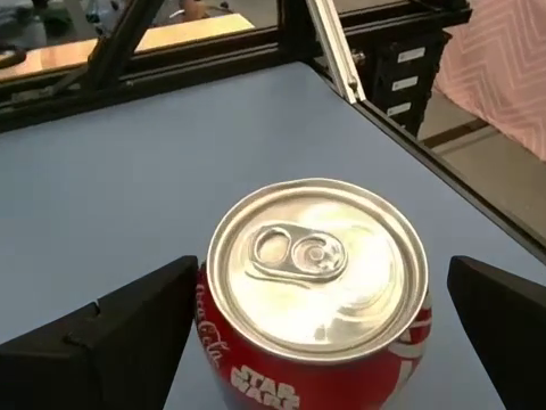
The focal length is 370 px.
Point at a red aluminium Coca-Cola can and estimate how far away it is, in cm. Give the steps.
Pixel: (314, 314)
Edges: (197, 294), (427, 294)
Span in pixels = 427 - 197 = 230 px
Real span ≈ 5.8 cm
Distance = focal length · real span / span in pixels = 370 · 5.8 / 230 = 9.3 cm
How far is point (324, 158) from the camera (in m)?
0.354
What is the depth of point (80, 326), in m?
0.064
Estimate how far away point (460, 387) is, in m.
0.220
